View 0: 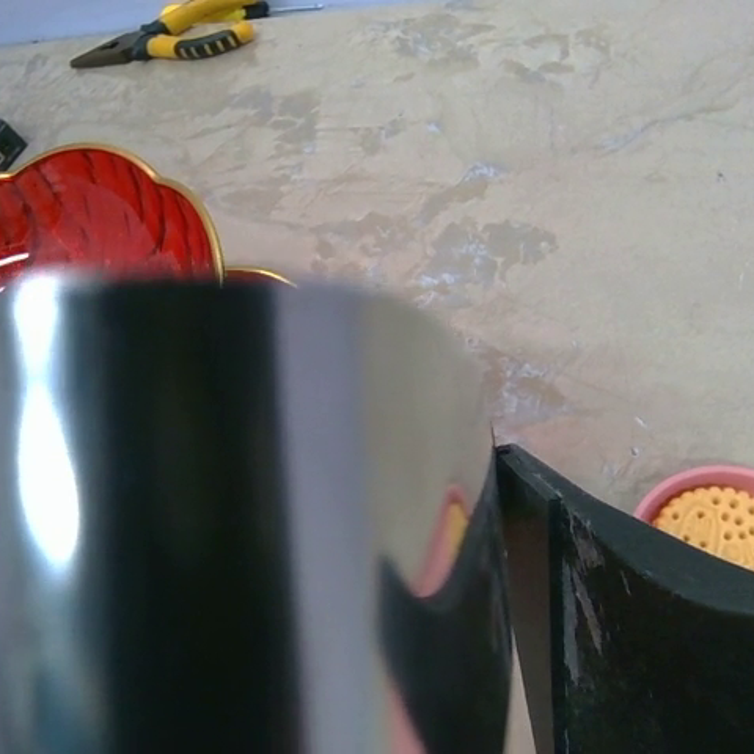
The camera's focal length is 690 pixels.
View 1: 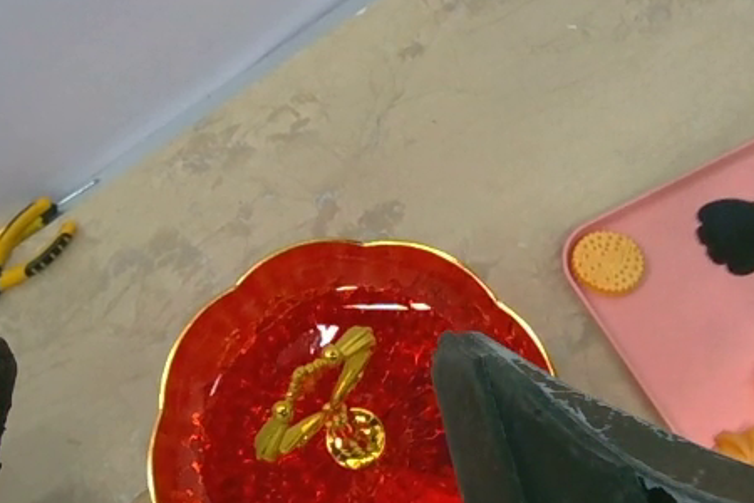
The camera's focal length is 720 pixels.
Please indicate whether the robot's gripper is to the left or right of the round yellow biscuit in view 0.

Left.

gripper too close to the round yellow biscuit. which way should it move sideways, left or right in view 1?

Left.

